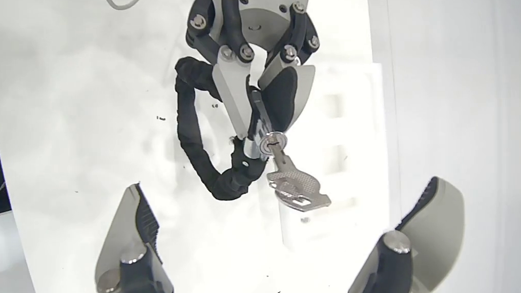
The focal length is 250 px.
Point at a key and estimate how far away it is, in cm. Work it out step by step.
Pixel: (295, 189)
Endpoints: (275, 194), (299, 170)
Apparent span = √((299 − 275)² + (194 − 170)²) = 34 px
Physical span ≈ 1.9 cm
Distance = focal length × physical span / apparent span = 250 × 1.9 / 34 = 14.0 cm
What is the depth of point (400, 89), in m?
1.272
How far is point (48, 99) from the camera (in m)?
0.307
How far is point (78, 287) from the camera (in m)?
0.339
